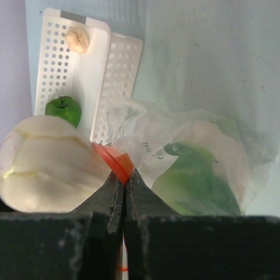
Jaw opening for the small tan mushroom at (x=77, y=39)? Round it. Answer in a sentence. The small tan mushroom at (x=77, y=39) is approximately 5 cm in width.
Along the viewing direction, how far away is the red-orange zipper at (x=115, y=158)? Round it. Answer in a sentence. The red-orange zipper at (x=115, y=158) sits 13 cm from the camera.
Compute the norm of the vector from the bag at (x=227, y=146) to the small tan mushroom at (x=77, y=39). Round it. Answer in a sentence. The distance separating the bag at (x=227, y=146) and the small tan mushroom at (x=77, y=39) is roughly 35 cm.
